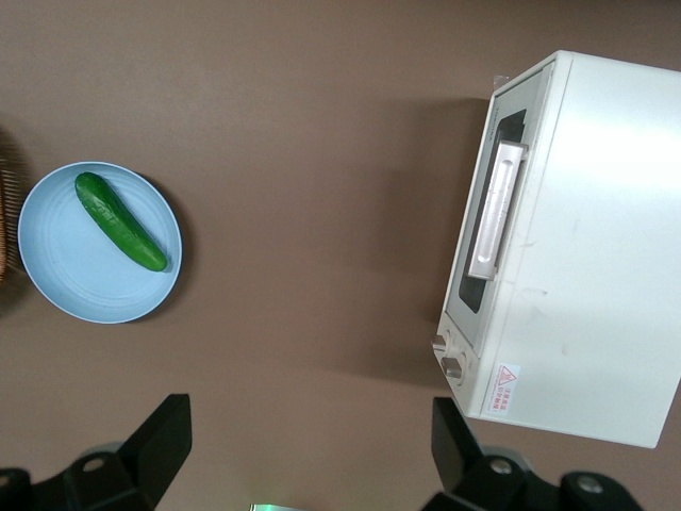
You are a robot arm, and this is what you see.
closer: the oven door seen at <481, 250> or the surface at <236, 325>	the oven door seen at <481, 250>
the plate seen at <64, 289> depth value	23.1 inches
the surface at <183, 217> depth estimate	23.0 inches
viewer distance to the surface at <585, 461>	25.6 inches
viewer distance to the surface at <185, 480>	25.8 inches
